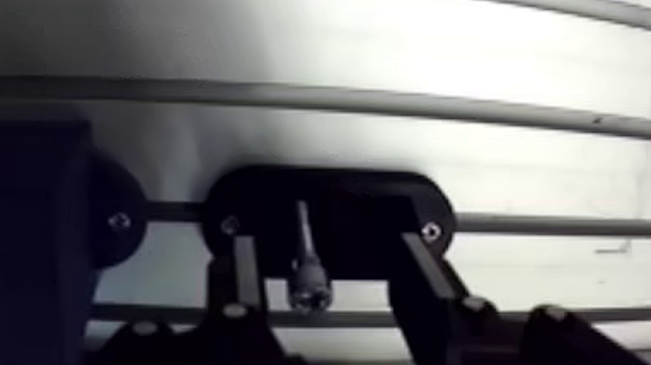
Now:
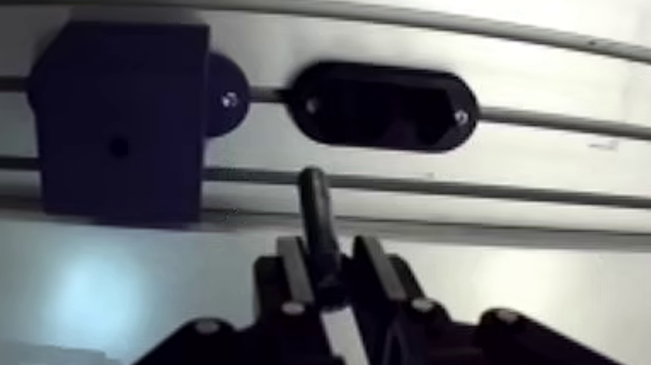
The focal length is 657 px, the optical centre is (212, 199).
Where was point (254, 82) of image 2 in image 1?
[153, 196]
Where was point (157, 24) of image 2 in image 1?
[25, 122]
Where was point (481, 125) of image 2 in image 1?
[458, 238]
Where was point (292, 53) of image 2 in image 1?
[203, 155]
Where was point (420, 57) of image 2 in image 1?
[374, 154]
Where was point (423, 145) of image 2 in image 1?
[383, 269]
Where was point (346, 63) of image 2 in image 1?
[276, 167]
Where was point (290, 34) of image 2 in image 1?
[199, 130]
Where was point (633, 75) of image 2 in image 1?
[649, 159]
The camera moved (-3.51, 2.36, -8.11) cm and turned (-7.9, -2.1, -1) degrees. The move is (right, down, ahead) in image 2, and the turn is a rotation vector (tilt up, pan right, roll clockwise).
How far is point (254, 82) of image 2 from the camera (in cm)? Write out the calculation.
Match in image 1: (153, 196)
Lens distortion: small
Without the rotation = (153, 196) rotated by (7.9, 2.1, 1) degrees = (178, 104)
Disparity in x = 178 − 254 = -76 px
Pixels from centre = 178 − 212 = -34 px
Depth = (focal length × move right − pixels from centre × move ahead) ÷ disparity = (657 × (-3.51) − (-34) × (-8.11)) ÷ (-76) = (-2306.07 − 275.74) ÷ (-76) = -2581.81 ÷ (-76) = 34.0 cm
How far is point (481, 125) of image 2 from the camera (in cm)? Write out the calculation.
Match in image 1: (458, 238)
Lens distortion: too large to triangulate
Estimated depth ≈ 34.7 cm
